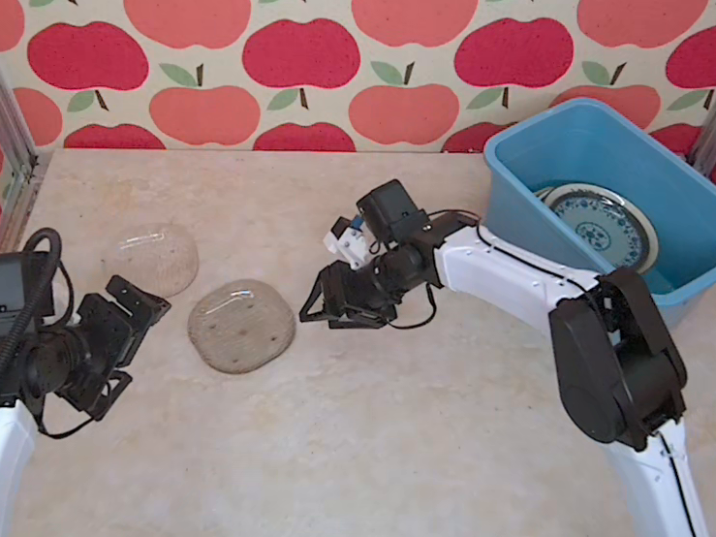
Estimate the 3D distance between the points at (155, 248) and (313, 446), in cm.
40.5
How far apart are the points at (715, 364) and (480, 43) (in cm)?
57.8
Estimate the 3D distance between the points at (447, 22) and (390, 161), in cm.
25.6
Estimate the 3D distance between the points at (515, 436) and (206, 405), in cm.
40.9
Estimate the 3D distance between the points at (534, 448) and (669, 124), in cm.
63.8
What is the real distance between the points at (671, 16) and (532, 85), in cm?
22.2
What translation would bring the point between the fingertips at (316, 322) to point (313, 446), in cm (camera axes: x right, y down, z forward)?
-0.3, 15.1, -5.9
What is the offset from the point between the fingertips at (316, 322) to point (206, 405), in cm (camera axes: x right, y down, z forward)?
-14.6, 10.8, -2.3
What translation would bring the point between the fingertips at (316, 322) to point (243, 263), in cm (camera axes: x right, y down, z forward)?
-11.4, -7.4, 12.5
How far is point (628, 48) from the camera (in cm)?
111.1
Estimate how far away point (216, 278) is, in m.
1.06
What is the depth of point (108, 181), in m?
1.20
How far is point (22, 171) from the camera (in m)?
1.26
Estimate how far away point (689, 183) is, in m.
0.97
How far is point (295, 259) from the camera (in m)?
1.09
